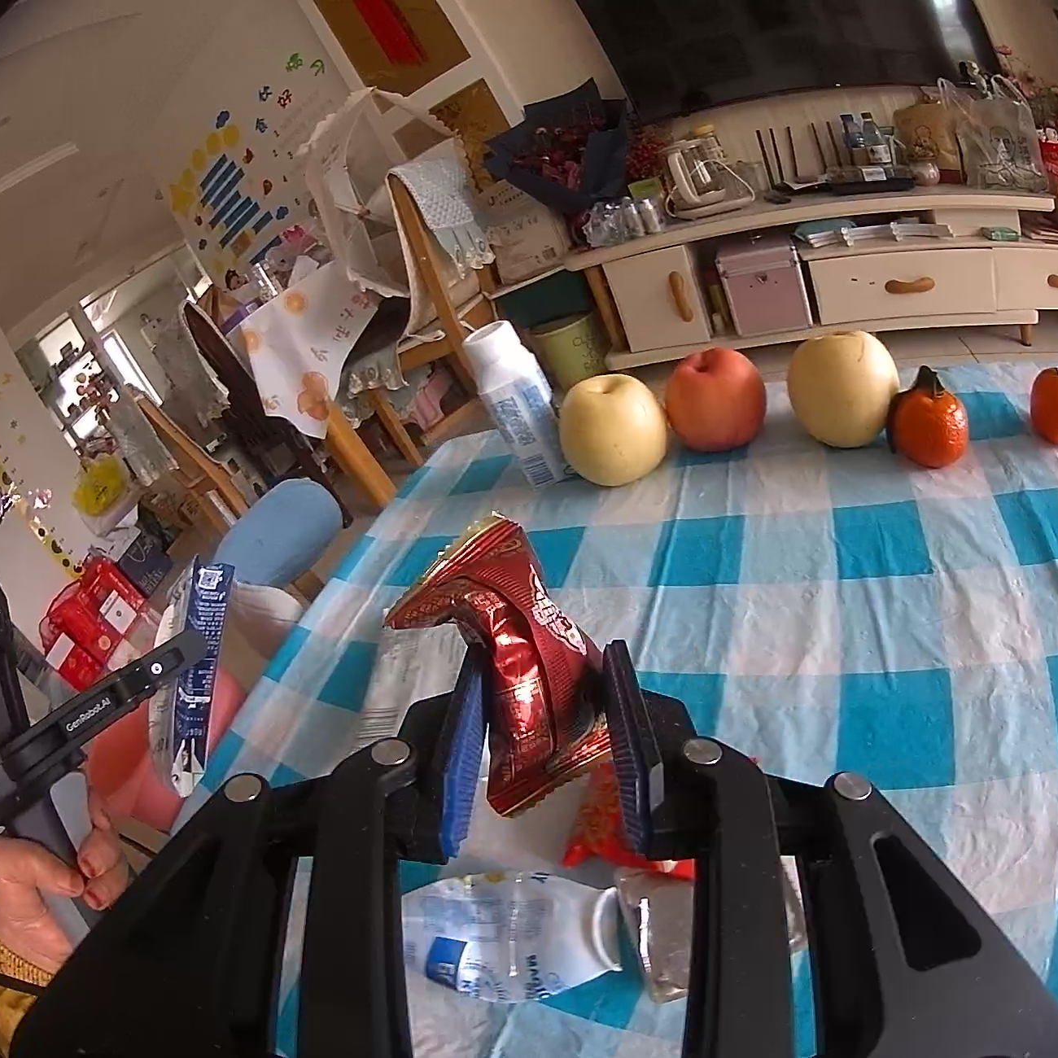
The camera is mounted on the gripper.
> If the camera's view of one object were obstructed by the other after lining them up, which would be doing the obstructing, the white bottle near [515, 395] or the red wrapper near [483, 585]?
the red wrapper
> In a depth map coloured red for near and blue for far, would the red wrapper be redder than the white bottle near [515, 395]?
yes
> If you convert top-origin pixel y to y-up coordinates using y' = height - y, which has the larger y', the red wrapper or the white bottle near [515, 395]?
the white bottle
